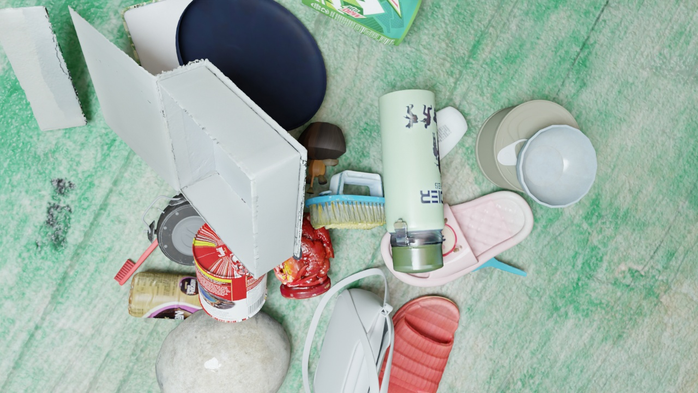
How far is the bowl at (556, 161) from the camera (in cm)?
65.7
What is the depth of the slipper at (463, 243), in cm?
70.2
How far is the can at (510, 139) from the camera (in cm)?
71.1
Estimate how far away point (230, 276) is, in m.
0.568
